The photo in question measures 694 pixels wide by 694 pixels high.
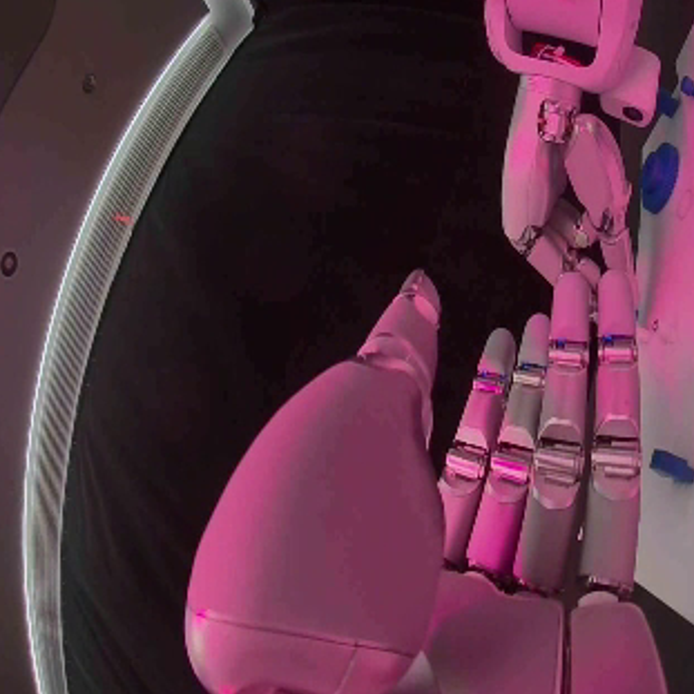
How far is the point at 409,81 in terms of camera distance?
0.775m

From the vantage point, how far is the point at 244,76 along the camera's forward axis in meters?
1.192

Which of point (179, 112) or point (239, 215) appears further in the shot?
point (179, 112)

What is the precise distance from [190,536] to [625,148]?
1.139m

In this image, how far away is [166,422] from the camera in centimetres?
85.9

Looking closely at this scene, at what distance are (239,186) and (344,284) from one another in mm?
545

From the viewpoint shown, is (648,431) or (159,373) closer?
(648,431)

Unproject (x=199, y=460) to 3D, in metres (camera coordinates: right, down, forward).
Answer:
(-0.413, 0.236, 0.770)

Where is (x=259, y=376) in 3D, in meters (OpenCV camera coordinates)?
(-0.216, 0.054, 0.743)

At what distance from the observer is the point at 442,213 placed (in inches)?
25.28

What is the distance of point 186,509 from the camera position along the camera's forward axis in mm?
754

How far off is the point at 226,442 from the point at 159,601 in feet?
1.682

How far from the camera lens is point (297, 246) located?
2.566 feet

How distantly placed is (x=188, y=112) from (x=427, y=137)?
1367 millimetres

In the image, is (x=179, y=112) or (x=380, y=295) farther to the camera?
(x=179, y=112)

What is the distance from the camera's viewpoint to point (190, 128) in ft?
4.246

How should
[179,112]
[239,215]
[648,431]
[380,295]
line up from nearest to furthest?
1. [648,431]
2. [380,295]
3. [239,215]
4. [179,112]

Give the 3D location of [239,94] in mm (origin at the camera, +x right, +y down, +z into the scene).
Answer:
(-498, -883, 1157)

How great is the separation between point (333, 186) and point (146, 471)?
90.4 cm

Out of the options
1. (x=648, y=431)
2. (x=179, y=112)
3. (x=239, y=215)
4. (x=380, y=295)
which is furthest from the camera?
(x=179, y=112)

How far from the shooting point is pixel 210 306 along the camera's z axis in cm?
87.8

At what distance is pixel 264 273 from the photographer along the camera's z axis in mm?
812

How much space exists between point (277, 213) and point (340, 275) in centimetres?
28.6
